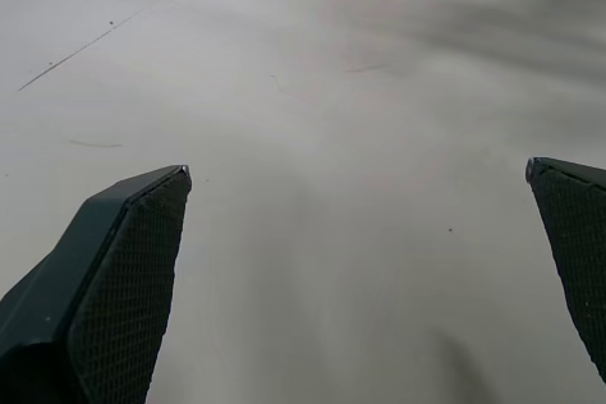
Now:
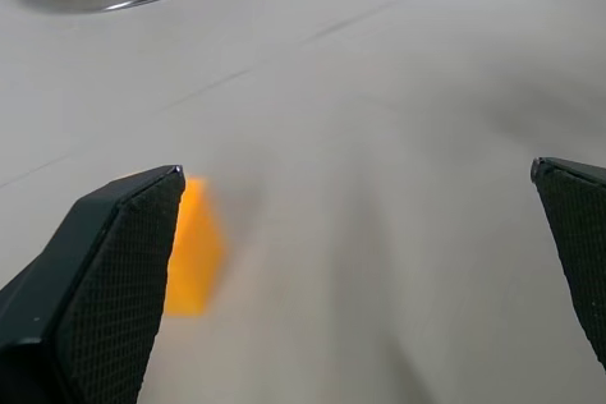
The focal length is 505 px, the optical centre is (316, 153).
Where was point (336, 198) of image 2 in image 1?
hidden
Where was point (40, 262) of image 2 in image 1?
on the gripper
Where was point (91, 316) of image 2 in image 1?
on the gripper
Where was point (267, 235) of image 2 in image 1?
hidden
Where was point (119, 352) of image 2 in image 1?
on the gripper
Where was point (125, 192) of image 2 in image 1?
on the gripper
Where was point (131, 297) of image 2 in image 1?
on the gripper
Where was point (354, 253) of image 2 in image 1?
hidden
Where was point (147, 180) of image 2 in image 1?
on the gripper
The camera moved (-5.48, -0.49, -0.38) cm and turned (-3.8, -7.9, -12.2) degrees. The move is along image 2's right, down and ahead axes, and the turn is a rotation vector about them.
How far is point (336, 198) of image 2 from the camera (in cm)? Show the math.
In image 1: hidden, so can't triangulate
Depth by eye ≈ 20.2 cm
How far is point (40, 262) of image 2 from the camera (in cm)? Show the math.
In image 1: it moves with the camera, so can't triangulate
Depth by eye ≈ 6.4 cm
